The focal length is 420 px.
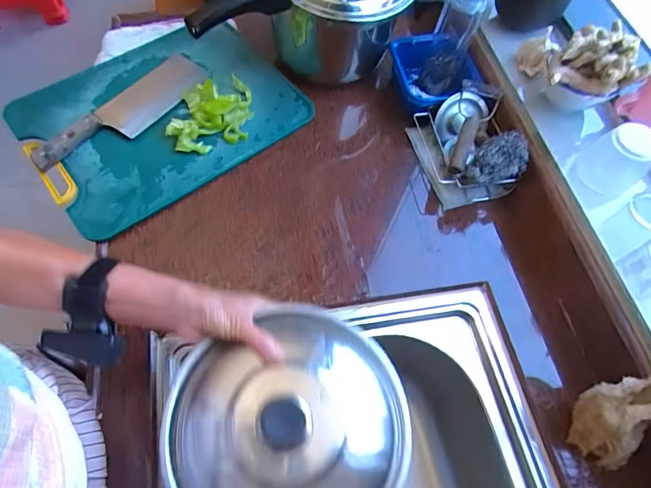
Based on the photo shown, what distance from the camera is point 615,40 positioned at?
0.514 meters

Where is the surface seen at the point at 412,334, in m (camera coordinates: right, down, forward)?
(0.112, 0.119, 0.555)

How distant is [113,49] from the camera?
69.4 centimetres

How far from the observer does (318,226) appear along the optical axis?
58.3cm

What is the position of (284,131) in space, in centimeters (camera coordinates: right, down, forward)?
(-6.6, -17.6, 65.0)

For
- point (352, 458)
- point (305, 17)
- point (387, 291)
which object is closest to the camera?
point (352, 458)

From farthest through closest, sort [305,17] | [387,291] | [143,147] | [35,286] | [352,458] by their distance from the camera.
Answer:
[305,17] > [143,147] > [387,291] > [352,458] > [35,286]

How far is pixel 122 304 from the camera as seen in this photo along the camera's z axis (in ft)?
1.220

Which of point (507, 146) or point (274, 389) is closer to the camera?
point (274, 389)

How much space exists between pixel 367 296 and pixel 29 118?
0.569 meters

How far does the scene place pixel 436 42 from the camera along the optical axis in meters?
0.661

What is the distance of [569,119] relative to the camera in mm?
610

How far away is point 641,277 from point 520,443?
0.245 m

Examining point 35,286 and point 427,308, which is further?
point 427,308

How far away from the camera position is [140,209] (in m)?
0.562

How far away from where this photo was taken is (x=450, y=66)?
66.6 centimetres

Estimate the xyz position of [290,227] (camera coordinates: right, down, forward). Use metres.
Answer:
(-0.050, -0.023, 0.584)

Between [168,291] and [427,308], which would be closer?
[168,291]

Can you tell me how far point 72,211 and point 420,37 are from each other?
588mm

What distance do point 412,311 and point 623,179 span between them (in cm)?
29.9

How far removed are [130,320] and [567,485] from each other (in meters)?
0.511

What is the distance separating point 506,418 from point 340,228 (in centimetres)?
31.8

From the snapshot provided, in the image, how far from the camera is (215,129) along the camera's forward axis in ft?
2.059
